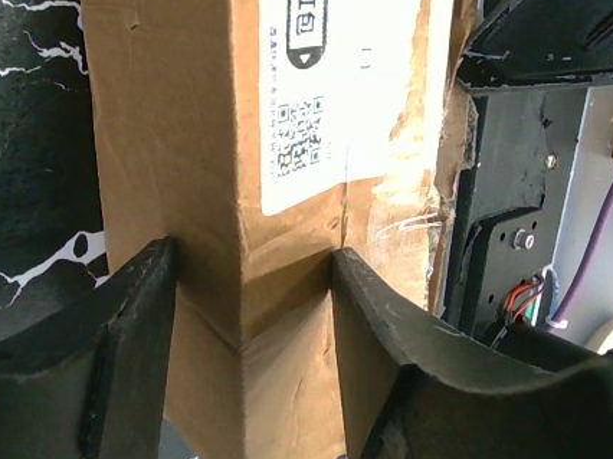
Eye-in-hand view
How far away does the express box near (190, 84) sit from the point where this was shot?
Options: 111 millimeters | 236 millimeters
111 millimeters
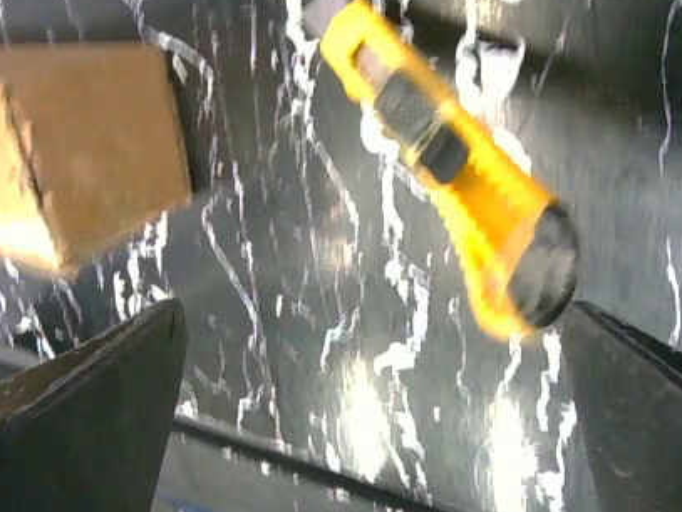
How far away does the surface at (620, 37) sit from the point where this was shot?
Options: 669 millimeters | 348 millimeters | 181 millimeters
181 millimeters
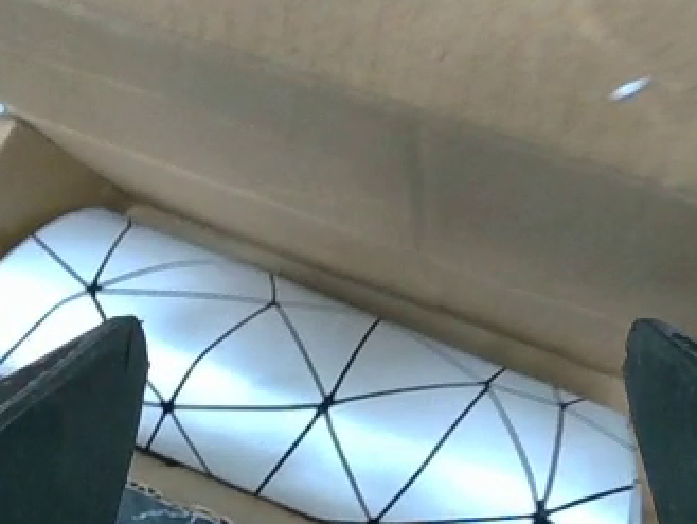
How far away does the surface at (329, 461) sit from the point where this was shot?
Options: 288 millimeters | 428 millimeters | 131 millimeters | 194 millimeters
194 millimeters
